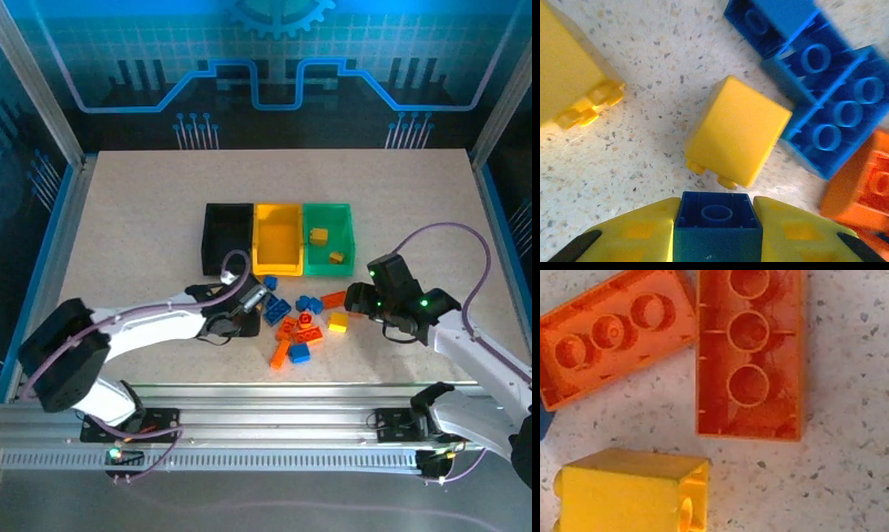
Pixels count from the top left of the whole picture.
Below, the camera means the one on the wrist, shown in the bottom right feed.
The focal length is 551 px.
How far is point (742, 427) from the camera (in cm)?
16.4
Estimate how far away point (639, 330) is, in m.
0.19
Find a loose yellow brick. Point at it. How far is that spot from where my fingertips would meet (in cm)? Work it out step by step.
Where the fingertips would meet: at (715, 530), depth ≈ 9.3 cm
Loose yellow brick: at (632, 515), depth ≈ 16.1 cm
Ahead = object depth - fingertip depth = 16.1 - 9.3 = 6.8 cm
Right of the fingertips ≈ -2.3 cm
Down from the fingertips ≈ 2.1 cm
Distance = √(ahead² + right² + down²) = √(6.8² + (-2.3)² + 2.1²) = 7.5 cm
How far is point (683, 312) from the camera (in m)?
0.18
